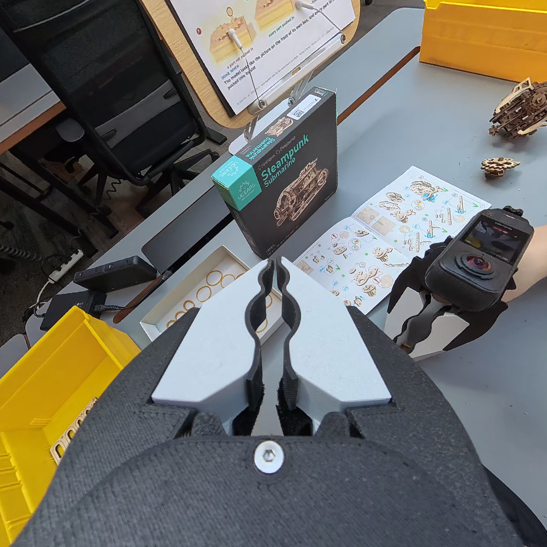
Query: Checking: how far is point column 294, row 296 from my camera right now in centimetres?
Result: 10.1 cm
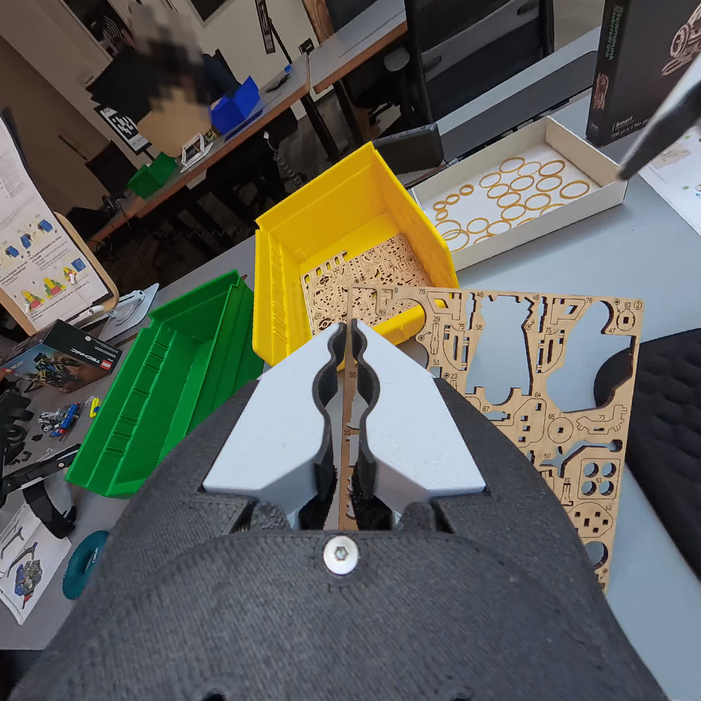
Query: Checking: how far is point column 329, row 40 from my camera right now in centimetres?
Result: 168.3 cm
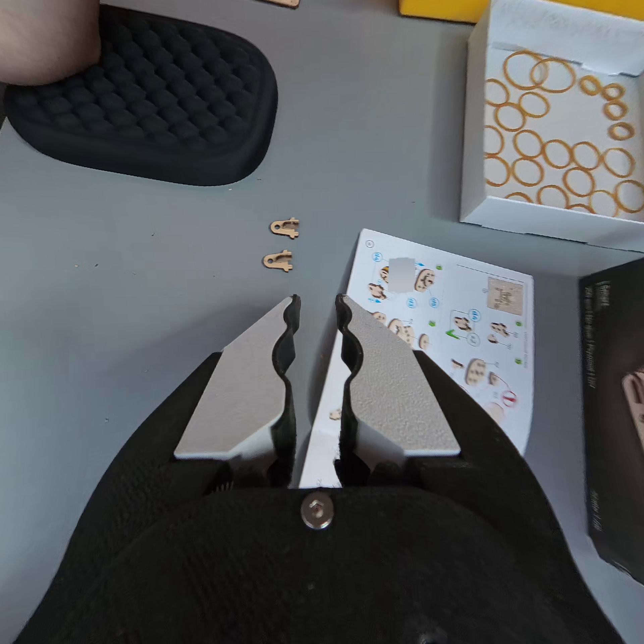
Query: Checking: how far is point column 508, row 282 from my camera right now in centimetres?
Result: 21.1 cm
